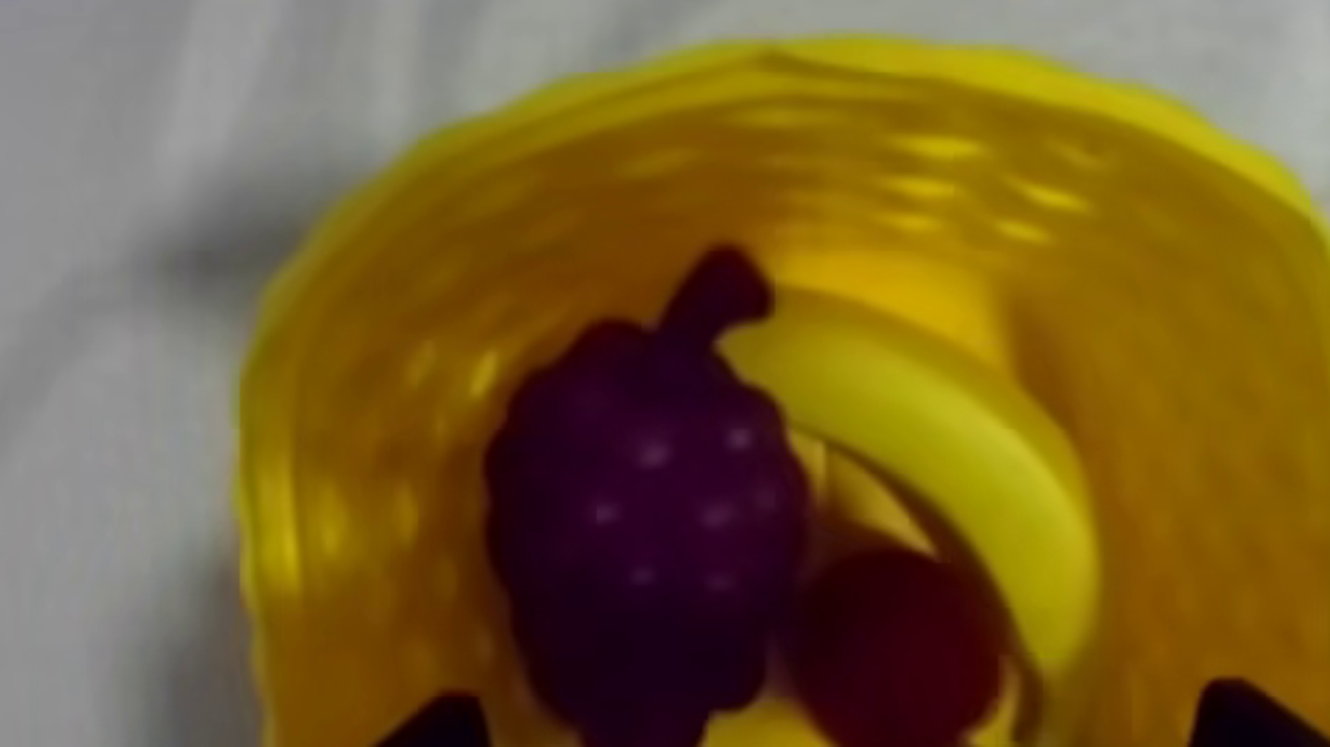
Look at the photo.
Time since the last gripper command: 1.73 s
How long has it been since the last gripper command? 1.73 seconds
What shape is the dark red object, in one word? Round
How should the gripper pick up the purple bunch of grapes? Close the fingers gently around its sides and lift it straight up.
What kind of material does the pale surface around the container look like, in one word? Fabric
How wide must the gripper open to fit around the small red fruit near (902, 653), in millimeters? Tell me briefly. Somewhere near 50 mm.
